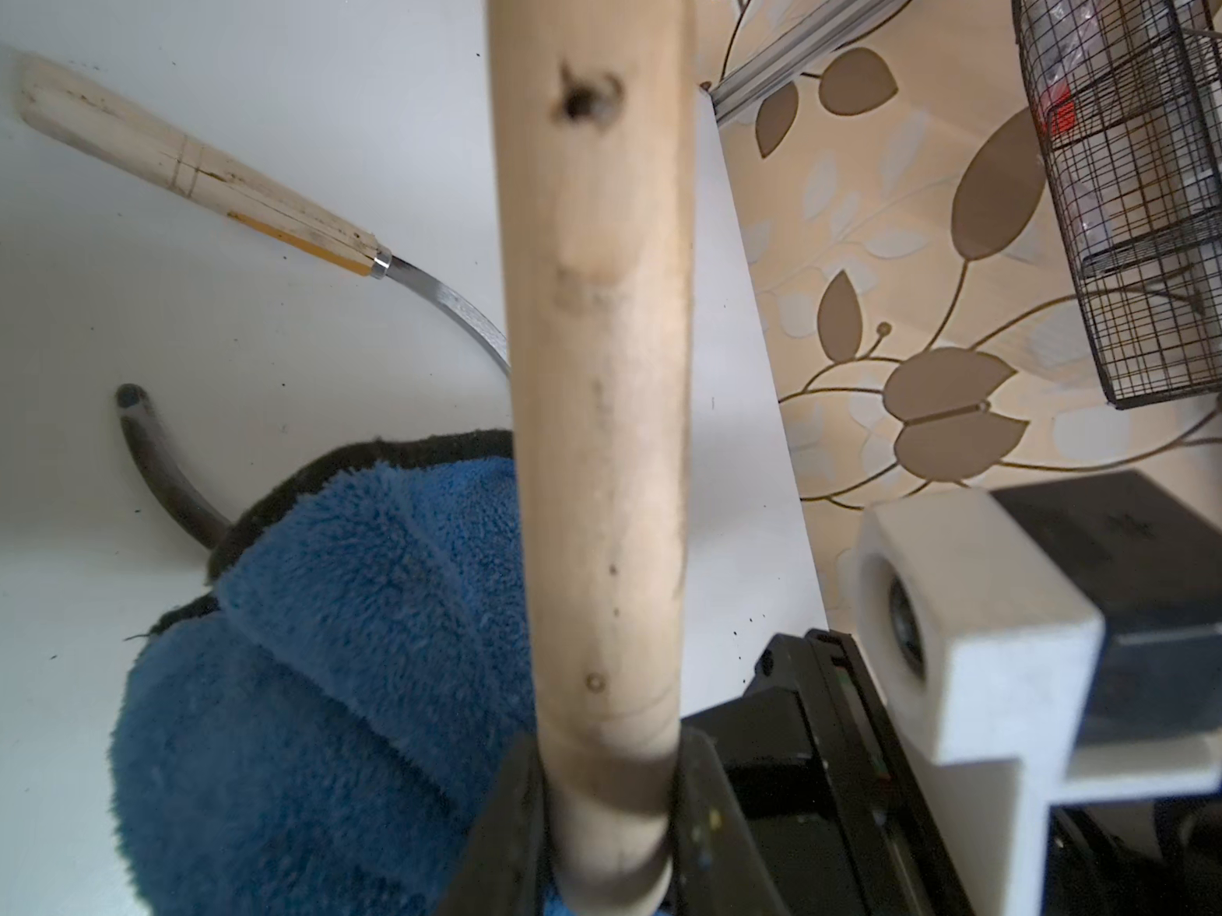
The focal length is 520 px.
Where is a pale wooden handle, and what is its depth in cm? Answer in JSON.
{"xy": [593, 75], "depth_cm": 4.5}
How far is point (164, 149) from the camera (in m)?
0.217
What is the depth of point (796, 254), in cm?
72.3
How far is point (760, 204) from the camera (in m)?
0.746
